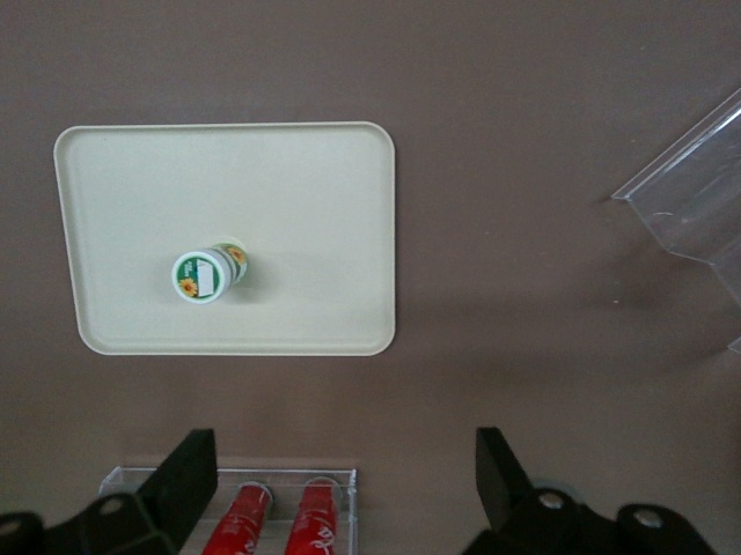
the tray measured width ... 0.271 metres
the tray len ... 0.384 metres
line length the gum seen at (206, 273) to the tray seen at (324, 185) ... 0.162 metres
